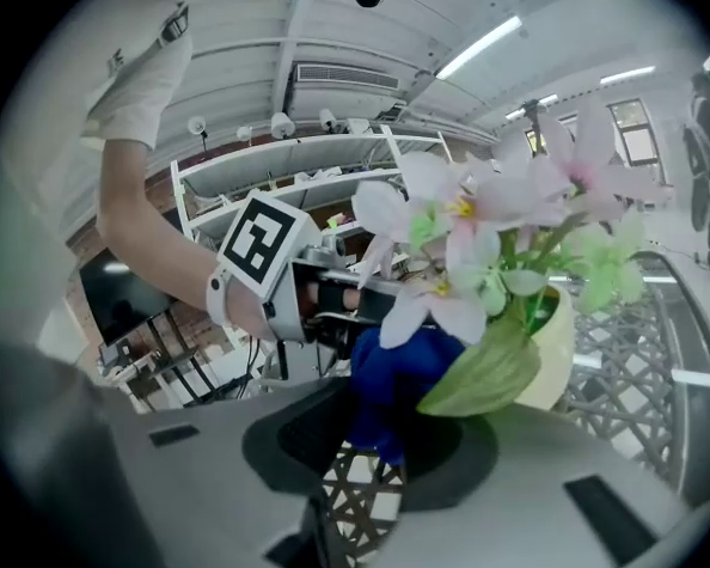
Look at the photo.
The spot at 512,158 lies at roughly 130.4 inches from the camera.
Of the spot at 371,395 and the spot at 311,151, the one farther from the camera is the spot at 311,151.
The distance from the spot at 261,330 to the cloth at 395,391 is 4.6 inches.
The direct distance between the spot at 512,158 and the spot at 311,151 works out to 219.5 inches.
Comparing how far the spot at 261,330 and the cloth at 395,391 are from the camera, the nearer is the cloth at 395,391.
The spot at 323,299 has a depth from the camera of 5.4 inches.
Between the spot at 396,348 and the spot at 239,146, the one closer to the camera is the spot at 396,348.
